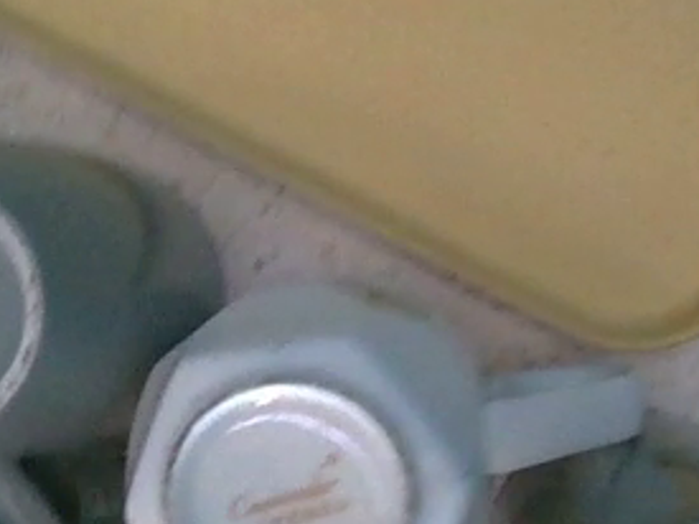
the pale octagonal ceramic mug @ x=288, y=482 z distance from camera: 17.6 centimeters
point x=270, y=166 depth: 28.3 centimeters
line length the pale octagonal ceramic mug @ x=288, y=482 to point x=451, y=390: 3.7 centimeters
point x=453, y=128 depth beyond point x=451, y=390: 9.1 centimeters
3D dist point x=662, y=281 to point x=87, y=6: 17.8 centimeters
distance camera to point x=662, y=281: 27.5 centimeters
